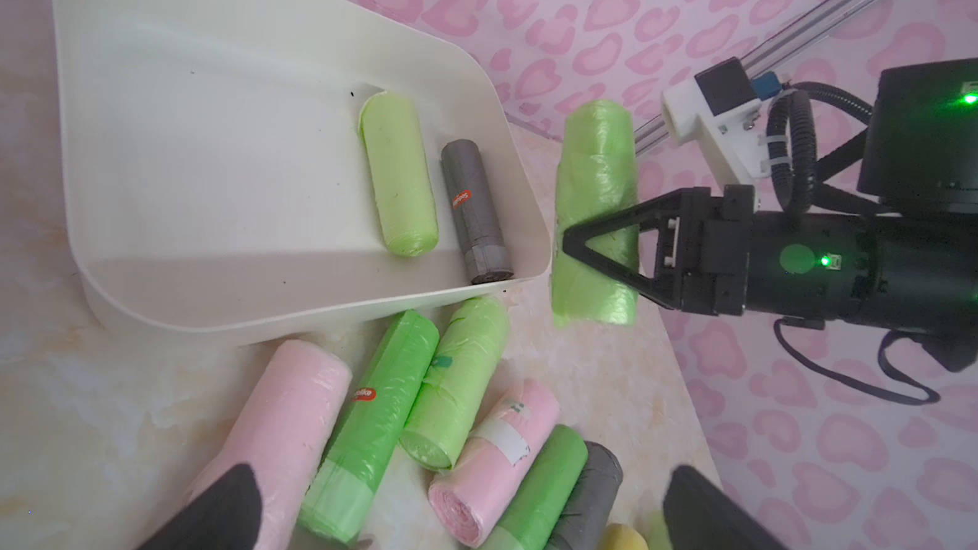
Edge to edge, the light green roll located at x=389, y=126 spans 5 cm.
The scene depth at the pale green roll located at x=596, y=170 is 26 cm.
The length of the light green roll located at x=389, y=126 is about 15 cm.
